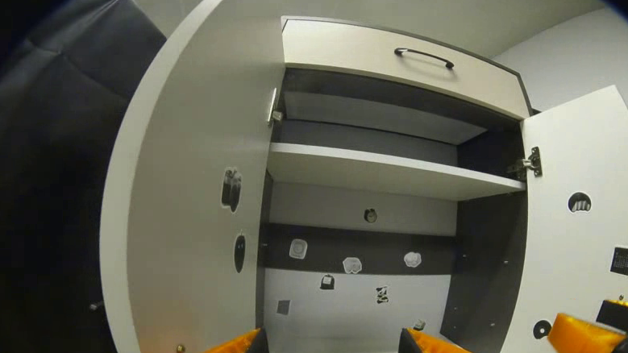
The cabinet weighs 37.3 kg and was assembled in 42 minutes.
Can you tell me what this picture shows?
It shows an open pale cabinet with dark inner sides, a shelf, a handled front panel at the top and small stickers on its doors and back, with orange gripper tips at the bottom edge.
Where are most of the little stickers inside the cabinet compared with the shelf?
They are on the back panel, below the shelf.
distance camera the point at x=261, y=349
Roughly 11.1cm
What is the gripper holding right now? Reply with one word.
Nothing
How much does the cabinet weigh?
37.3 kg
